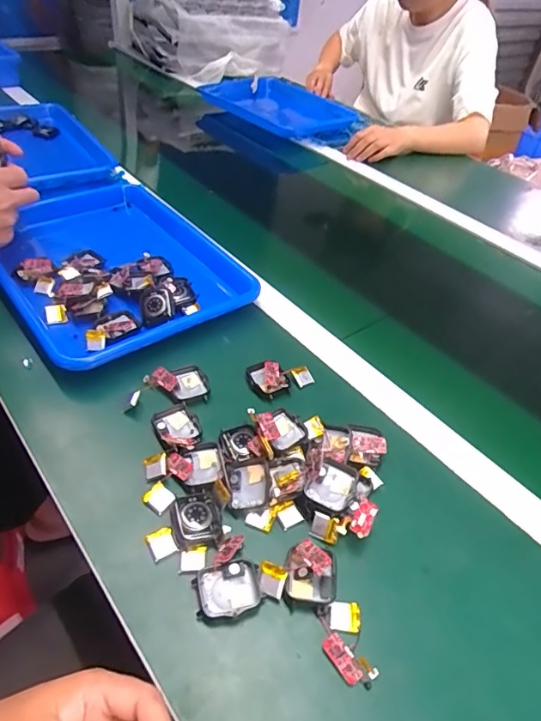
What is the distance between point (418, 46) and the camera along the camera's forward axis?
1.148 metres

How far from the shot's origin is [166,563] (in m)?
0.361

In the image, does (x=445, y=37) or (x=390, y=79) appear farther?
(x=390, y=79)

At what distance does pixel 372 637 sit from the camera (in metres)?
0.339

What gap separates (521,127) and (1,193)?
250.0 cm

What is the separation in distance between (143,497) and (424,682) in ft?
0.793

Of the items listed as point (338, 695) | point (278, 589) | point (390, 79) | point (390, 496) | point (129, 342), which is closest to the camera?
point (338, 695)

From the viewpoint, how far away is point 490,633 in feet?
1.140

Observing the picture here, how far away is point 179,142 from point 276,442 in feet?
4.027

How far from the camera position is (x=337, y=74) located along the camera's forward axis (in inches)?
55.77

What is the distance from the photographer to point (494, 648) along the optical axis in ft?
1.116

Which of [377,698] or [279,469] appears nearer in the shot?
[377,698]

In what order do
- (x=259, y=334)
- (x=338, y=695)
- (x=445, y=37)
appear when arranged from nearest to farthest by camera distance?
(x=338, y=695) → (x=259, y=334) → (x=445, y=37)

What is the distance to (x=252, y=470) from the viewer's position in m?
0.411

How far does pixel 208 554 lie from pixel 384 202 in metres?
1.241

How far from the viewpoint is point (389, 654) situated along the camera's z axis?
13.09 inches

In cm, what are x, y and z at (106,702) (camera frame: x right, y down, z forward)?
(-9.4, 19.7, 27.7)

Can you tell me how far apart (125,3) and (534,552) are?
5.681ft

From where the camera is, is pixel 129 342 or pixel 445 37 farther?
pixel 445 37

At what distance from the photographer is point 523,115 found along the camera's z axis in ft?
7.405

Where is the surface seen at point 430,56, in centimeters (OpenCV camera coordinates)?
(37.7, -71.7, 113.5)

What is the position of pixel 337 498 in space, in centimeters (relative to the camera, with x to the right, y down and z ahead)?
(5.4, 11.2, 39.3)

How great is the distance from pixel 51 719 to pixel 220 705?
9.9 cm
